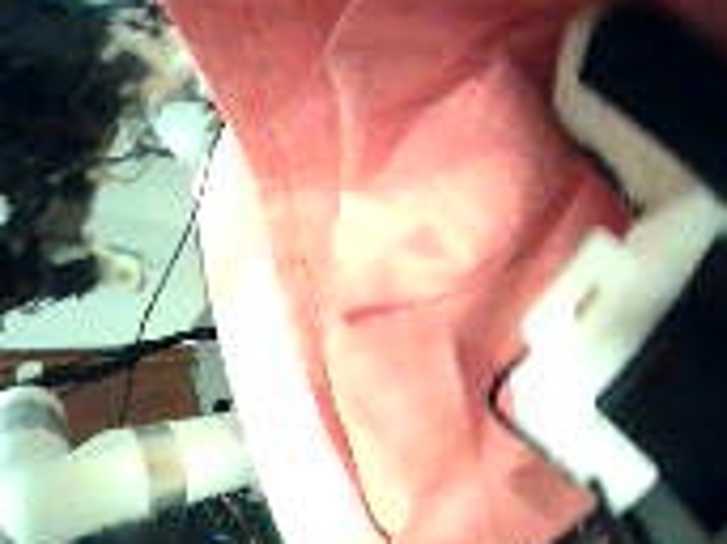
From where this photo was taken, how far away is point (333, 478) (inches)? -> approx. 8.9 inches
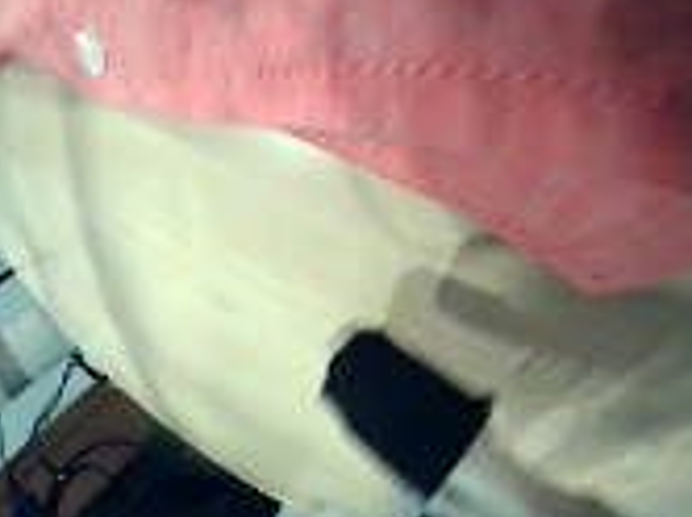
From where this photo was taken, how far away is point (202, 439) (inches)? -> approx. 9.0 inches
